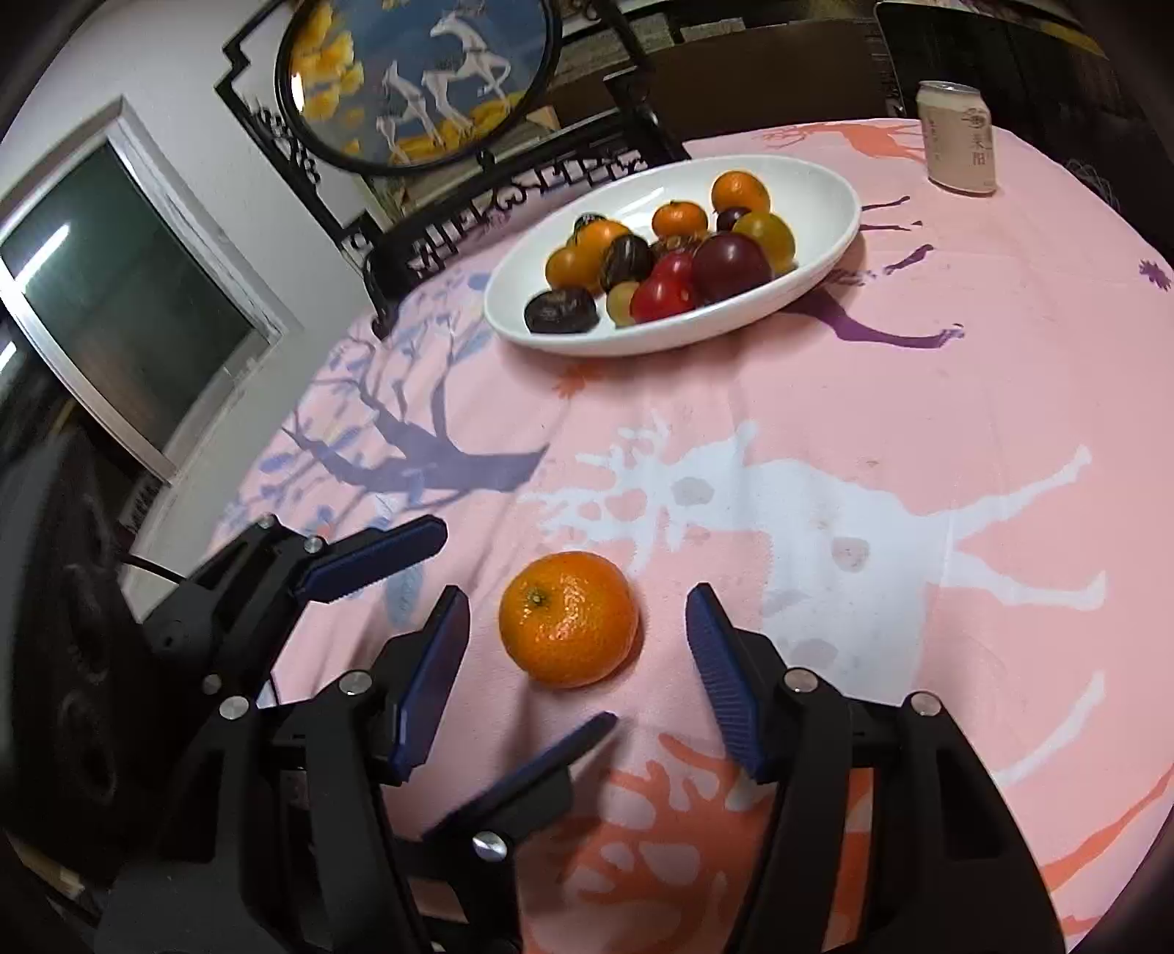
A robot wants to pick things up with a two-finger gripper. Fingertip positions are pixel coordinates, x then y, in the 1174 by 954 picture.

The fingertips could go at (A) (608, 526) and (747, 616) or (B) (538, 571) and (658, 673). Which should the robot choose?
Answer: B

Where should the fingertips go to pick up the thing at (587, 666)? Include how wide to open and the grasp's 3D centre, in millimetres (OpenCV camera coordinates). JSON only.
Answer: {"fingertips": [[525, 704], [638, 550]], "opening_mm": 67, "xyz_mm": [1, 51, 148]}

